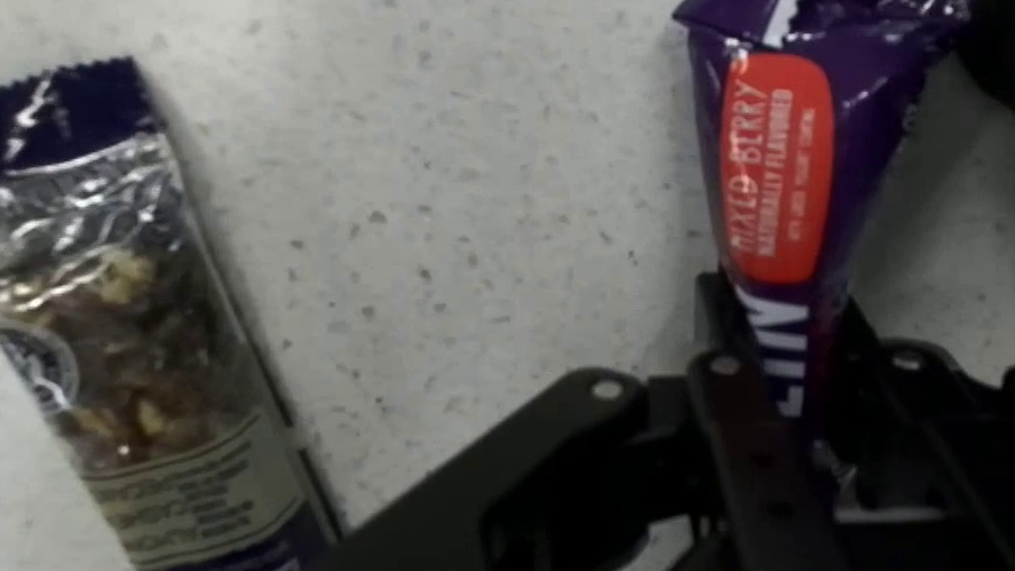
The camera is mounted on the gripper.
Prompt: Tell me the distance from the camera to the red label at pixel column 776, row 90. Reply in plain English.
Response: The distance from the camera to the red label at pixel column 776, row 90 is 125 millimetres.

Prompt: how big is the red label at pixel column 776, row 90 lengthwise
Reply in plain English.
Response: The estimate for the length of the red label at pixel column 776, row 90 is 36 millimetres.

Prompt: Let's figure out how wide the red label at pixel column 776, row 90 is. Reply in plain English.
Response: The physical width of the red label at pixel column 776, row 90 comes out to 17 millimetres.

